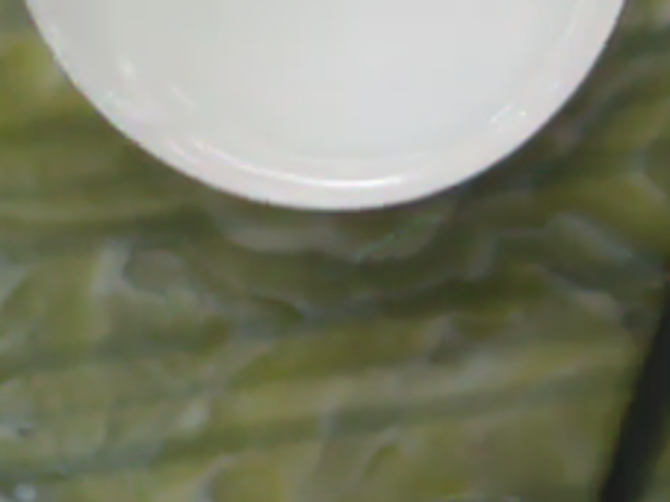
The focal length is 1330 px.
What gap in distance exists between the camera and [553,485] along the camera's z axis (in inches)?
18.99

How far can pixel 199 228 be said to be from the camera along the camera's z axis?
49.5cm

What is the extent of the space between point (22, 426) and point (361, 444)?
123 mm

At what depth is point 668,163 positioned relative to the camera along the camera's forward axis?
46.8 centimetres

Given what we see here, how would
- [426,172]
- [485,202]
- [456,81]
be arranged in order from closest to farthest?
[426,172] < [456,81] < [485,202]

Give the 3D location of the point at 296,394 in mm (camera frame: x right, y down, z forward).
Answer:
(-14, 52, 494)

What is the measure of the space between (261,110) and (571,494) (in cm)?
17.7

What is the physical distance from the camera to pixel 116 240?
499 mm

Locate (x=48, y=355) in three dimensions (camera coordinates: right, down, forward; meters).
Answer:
(-0.102, 0.038, 0.506)

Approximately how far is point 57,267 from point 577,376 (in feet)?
0.626

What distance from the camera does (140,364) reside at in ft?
1.646

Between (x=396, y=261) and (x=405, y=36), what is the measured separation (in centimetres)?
8.2

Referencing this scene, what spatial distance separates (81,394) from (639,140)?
0.222 meters

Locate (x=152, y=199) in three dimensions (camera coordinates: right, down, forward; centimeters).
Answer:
(-6.4, -1.8, 49.6)

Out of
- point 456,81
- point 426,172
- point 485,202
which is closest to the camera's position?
point 426,172

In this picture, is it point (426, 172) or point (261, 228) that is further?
point (261, 228)

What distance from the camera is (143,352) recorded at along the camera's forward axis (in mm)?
501

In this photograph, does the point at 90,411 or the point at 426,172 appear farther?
the point at 90,411

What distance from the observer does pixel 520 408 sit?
1.582 ft

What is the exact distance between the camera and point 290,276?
0.491 m

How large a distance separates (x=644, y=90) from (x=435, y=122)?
0.082 metres

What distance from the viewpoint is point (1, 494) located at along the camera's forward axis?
0.513 metres

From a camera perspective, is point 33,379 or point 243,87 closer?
point 243,87
